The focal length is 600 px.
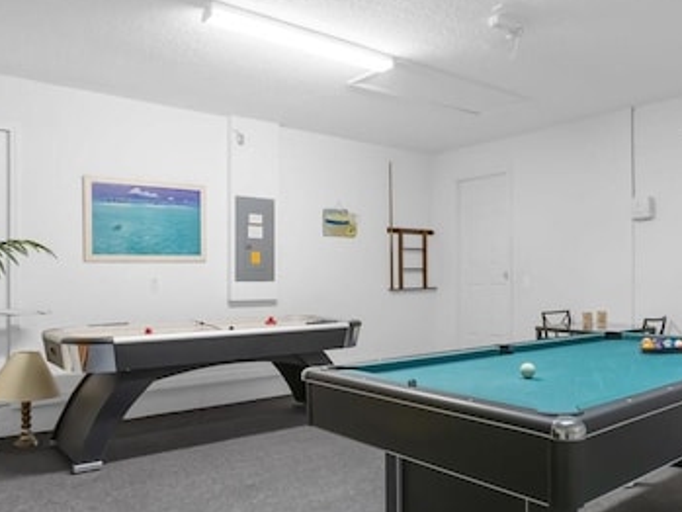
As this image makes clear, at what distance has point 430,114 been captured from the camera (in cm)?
544

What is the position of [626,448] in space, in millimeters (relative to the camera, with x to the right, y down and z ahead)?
(803, 544, 1586)

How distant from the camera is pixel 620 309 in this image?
5054 mm

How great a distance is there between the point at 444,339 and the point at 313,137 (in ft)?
9.06

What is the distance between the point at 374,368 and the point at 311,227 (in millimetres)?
3961

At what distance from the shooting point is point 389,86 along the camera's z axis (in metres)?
4.76

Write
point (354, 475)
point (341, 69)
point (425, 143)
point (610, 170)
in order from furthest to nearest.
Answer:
point (425, 143) → point (610, 170) → point (341, 69) → point (354, 475)

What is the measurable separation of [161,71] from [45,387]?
2.36 meters

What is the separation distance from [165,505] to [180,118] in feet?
11.2

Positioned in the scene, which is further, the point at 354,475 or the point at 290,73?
the point at 290,73

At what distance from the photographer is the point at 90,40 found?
410 centimetres

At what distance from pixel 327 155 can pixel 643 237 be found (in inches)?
129

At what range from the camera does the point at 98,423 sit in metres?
4.08

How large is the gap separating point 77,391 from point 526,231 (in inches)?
165

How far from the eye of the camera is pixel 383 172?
685 cm

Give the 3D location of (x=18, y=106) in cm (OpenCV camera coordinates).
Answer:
(-235, -111, 500)

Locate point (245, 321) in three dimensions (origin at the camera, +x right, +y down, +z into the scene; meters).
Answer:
(-0.78, 0.56, 5.40)

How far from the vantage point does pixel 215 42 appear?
13.1 feet

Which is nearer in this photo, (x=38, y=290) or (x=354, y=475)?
(x=354, y=475)

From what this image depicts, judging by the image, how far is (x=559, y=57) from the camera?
3.94m

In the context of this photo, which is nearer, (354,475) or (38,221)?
(354,475)

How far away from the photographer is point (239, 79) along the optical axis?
4718mm

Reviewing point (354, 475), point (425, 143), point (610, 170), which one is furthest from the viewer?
point (425, 143)
